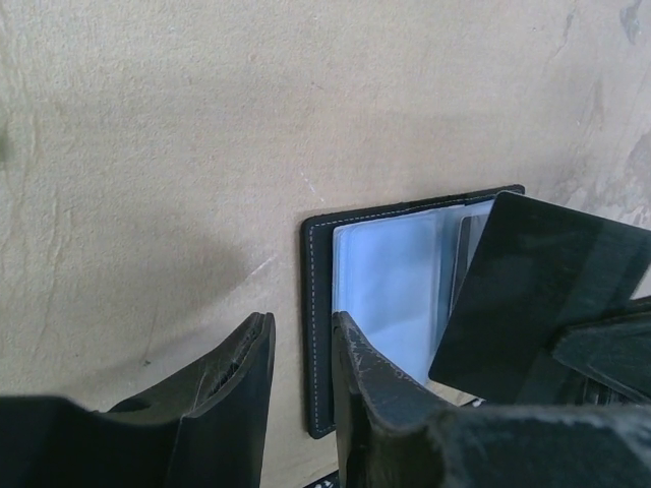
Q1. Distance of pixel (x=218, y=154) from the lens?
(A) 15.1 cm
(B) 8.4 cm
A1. A

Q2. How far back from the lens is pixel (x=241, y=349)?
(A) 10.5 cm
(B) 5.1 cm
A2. A

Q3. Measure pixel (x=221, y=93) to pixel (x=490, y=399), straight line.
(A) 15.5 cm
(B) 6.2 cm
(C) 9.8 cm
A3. A

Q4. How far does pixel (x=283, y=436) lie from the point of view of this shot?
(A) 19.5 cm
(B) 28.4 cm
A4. A

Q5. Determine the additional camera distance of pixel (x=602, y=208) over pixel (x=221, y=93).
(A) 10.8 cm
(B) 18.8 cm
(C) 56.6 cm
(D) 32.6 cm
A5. B

